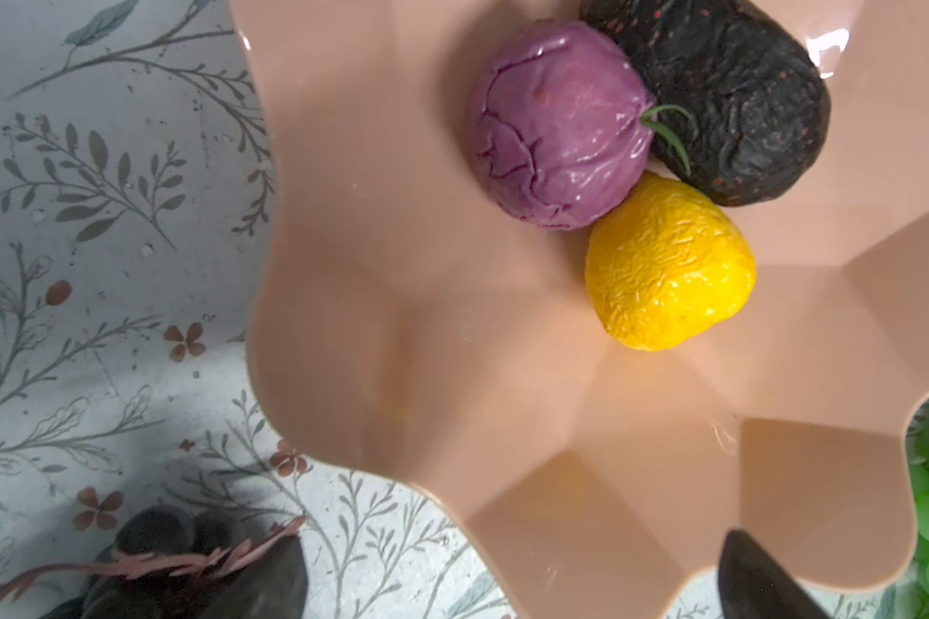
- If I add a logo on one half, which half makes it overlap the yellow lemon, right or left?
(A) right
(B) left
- A
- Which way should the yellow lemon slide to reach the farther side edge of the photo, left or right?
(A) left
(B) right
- A
